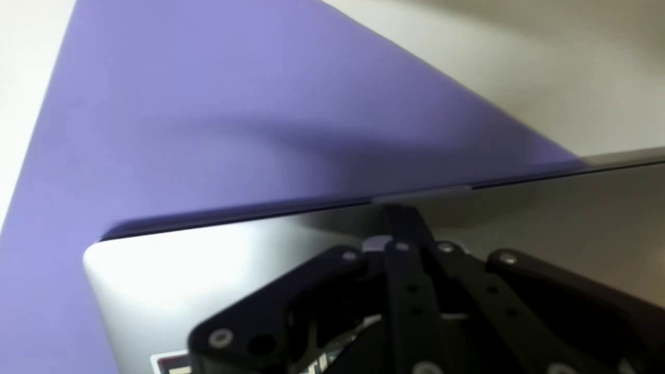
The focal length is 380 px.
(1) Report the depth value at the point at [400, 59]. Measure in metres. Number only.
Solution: 0.167
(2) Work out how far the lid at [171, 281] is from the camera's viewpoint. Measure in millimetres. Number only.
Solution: 178
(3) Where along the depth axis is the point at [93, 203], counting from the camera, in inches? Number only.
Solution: 6.7
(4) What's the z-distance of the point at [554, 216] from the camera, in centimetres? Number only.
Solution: 19.2
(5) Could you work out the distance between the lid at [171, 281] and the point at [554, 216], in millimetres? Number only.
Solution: 190
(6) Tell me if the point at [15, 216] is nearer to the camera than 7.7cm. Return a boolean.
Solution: False
